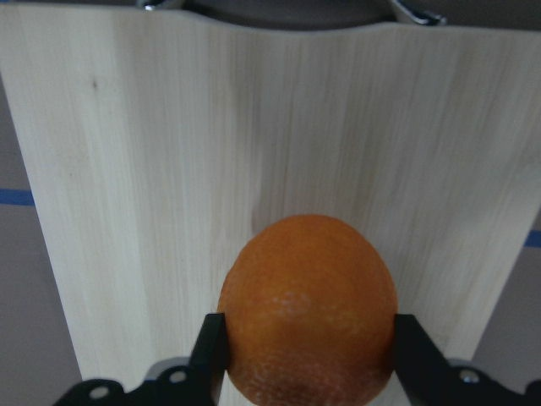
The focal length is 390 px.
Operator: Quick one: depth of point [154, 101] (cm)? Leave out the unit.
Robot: 18.1
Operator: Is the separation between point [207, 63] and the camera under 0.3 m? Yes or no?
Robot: Yes
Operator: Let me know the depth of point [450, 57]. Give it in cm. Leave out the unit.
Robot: 16.3
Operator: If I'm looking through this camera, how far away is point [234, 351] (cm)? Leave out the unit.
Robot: 13.7
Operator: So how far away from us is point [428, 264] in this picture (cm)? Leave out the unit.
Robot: 21.1
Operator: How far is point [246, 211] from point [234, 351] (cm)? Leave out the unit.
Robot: 8.1
